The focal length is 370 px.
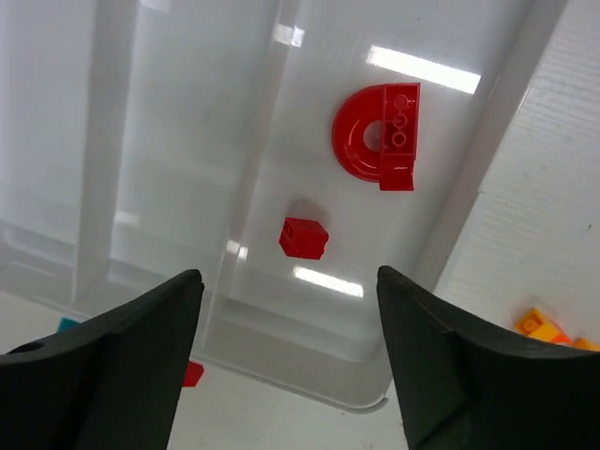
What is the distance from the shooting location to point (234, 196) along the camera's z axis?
0.686 feet

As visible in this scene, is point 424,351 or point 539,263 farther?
point 539,263

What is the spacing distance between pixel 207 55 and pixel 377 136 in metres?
0.095

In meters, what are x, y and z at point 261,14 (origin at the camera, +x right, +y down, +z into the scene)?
(-0.019, -0.102, 0.176)

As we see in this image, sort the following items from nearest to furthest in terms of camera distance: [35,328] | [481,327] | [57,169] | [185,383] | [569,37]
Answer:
1. [481,327]
2. [569,37]
3. [57,169]
4. [185,383]
5. [35,328]

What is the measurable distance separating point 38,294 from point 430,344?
22.2 cm

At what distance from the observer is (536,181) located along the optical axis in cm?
18.5

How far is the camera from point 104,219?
226 millimetres

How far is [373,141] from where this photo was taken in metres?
0.184

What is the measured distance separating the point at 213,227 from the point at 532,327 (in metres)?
0.187

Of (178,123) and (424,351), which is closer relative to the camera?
(424,351)

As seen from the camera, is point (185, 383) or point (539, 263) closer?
point (539, 263)

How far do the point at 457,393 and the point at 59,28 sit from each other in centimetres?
24.1

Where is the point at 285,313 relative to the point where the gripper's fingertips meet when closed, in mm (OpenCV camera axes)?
(-5, 34, 81)

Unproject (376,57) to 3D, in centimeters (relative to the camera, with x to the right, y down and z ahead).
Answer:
(3.5, -8.1, 17.5)

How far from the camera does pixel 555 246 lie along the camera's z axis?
0.194 metres

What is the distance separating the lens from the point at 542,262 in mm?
198

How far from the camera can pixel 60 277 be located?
0.227 meters

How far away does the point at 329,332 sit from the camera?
23.1cm

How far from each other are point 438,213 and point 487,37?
0.278 ft

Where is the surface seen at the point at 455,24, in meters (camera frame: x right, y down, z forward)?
(0.069, -0.092, 0.166)

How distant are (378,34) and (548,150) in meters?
0.100

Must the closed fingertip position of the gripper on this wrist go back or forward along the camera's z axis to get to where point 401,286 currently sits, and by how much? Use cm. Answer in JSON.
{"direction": "back", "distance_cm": 3.1}

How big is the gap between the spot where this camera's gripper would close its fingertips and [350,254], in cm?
7.0

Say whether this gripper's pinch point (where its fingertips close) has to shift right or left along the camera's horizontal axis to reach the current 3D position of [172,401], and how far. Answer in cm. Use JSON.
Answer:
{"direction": "left", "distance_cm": 3.6}

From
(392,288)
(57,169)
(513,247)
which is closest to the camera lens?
(392,288)

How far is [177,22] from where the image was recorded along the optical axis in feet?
0.600
